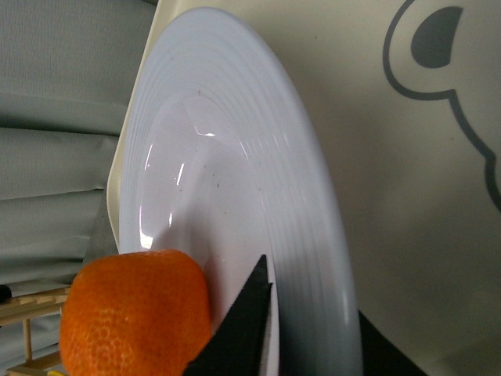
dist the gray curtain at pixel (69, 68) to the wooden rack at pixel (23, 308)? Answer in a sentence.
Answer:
The distance is about 305 millimeters.
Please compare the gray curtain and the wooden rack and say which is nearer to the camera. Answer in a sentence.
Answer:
The gray curtain is the nearer one.
